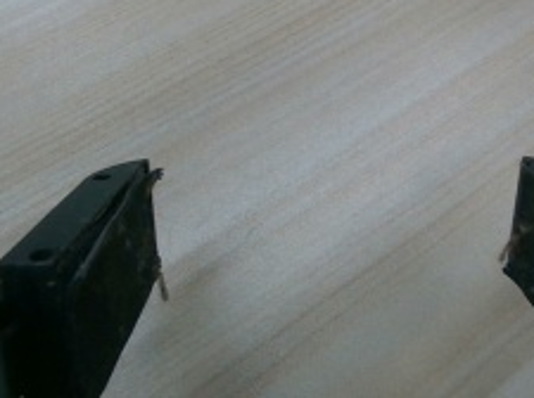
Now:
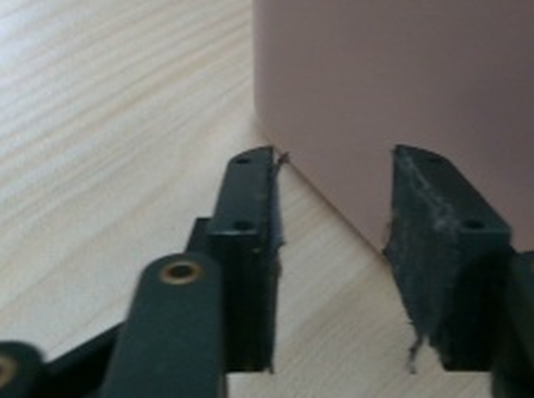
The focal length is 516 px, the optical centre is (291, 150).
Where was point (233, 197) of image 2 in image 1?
on the gripper
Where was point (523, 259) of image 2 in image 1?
on the gripper
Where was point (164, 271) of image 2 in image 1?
on the gripper
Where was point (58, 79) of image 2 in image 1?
out of view
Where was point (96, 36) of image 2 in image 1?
out of view
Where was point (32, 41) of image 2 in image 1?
out of view
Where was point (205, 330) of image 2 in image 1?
on the gripper
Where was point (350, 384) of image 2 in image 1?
out of view
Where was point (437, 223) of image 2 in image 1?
on the gripper
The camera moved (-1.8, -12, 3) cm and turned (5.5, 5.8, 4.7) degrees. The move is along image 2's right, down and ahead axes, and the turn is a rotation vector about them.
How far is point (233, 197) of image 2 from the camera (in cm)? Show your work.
In image 1: it moves with the camera, so can't triangulate
Estimated depth ~ 8.5 cm
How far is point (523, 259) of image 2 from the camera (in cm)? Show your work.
In image 1: it moves with the camera, so can't triangulate
Estimated depth ~ 7.1 cm
